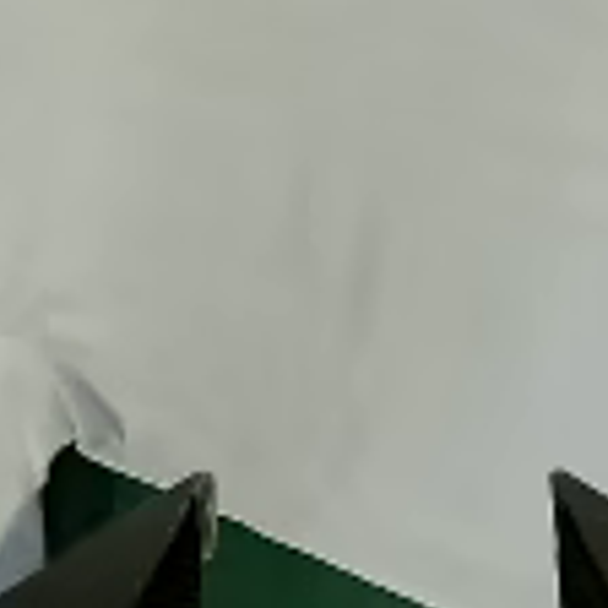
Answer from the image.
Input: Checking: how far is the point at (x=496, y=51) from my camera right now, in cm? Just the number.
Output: 40
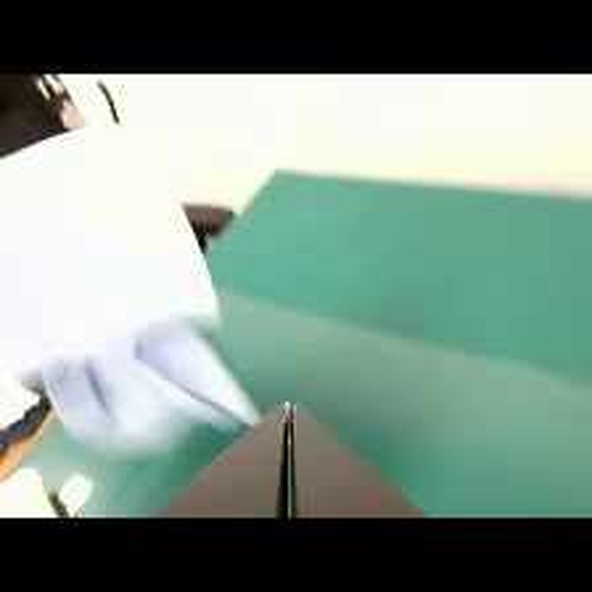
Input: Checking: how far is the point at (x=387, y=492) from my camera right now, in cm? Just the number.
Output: 12
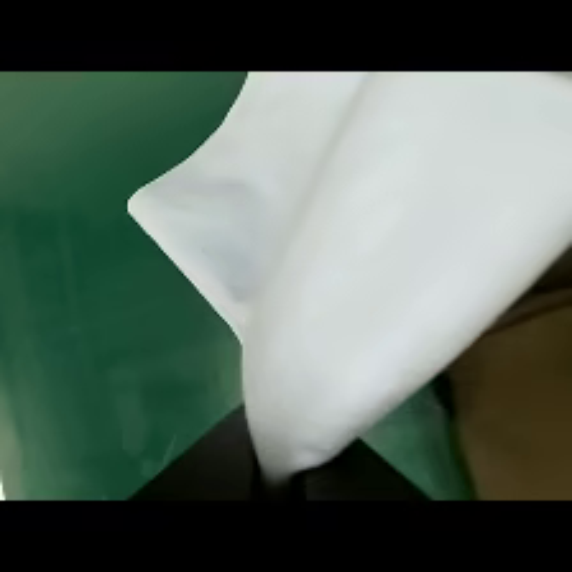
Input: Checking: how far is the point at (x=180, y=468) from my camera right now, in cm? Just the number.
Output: 12
